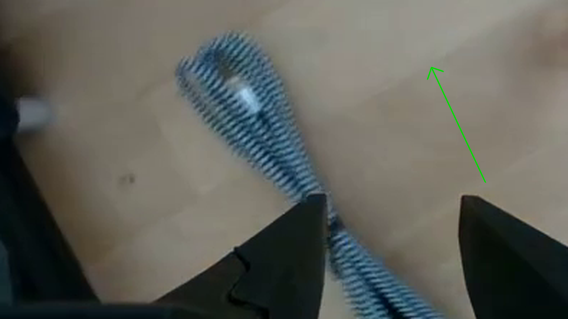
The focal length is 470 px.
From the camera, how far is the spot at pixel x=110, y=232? Around 20 centimetres
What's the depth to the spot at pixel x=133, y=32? Around 19 centimetres
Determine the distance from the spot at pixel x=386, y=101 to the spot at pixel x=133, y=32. Around 10 centimetres
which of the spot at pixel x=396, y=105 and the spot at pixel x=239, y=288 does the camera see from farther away The spot at pixel x=396, y=105
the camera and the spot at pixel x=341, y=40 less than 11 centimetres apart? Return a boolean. False
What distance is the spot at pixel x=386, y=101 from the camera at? Around 17 centimetres
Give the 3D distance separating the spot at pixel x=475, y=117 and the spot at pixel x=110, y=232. Around 15 centimetres
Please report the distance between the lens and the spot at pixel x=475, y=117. Around 17 centimetres
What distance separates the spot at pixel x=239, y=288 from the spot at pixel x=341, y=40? Around 13 centimetres
